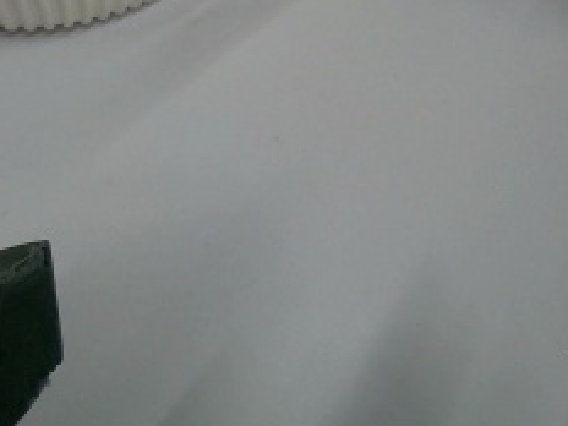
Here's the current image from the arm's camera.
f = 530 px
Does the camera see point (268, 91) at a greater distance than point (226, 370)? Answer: Yep.
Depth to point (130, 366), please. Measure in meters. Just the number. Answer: 0.135
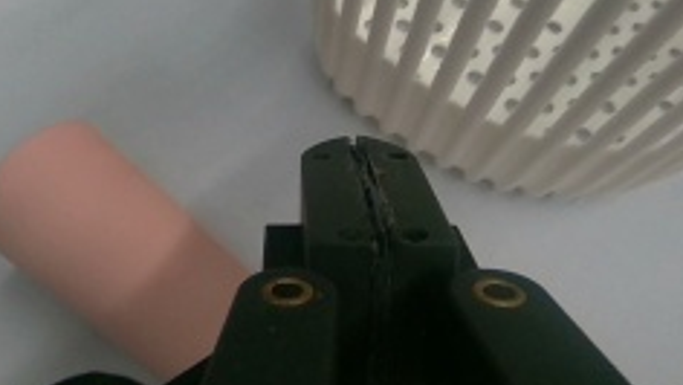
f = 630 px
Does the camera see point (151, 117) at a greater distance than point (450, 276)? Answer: Yep.
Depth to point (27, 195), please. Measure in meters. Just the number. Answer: 0.111
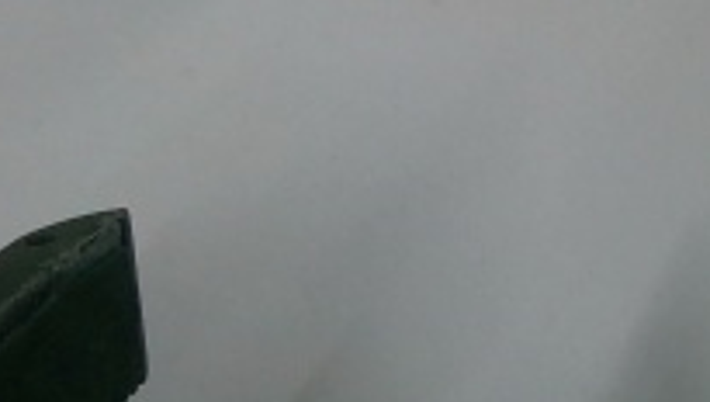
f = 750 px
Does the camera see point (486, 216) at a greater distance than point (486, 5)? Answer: Nope.
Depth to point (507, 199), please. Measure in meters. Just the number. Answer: 0.150
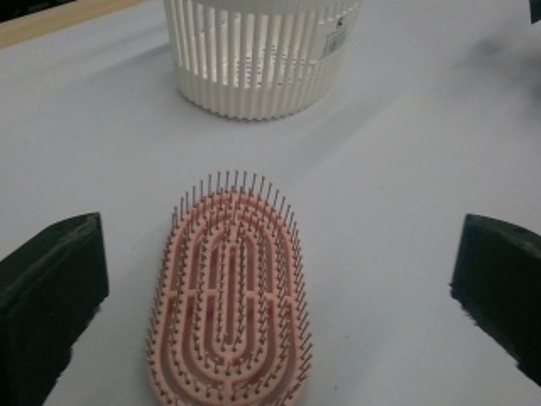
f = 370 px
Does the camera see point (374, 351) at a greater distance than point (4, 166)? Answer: Nope.
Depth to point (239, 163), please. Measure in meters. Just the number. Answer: 0.255
